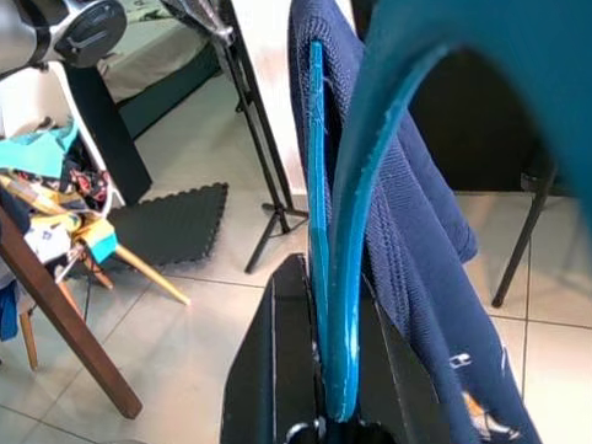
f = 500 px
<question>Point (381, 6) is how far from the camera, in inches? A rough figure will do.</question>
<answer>2 in</answer>
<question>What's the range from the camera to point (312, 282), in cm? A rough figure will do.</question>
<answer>9 cm</answer>
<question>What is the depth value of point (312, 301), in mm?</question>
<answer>82 mm</answer>
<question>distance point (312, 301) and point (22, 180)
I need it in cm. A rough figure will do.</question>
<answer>101 cm</answer>
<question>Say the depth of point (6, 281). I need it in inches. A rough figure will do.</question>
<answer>36 in</answer>
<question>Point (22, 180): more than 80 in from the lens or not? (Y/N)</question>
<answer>N</answer>
